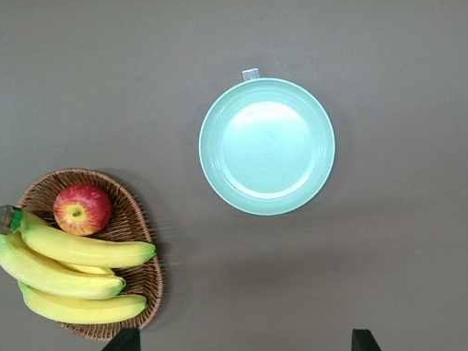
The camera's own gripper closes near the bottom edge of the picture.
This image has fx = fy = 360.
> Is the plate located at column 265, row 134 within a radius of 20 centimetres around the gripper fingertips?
No.
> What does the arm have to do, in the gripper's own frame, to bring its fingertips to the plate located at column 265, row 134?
0.3 centimetres right / 12.8 centimetres up / 38.1 centimetres forward.
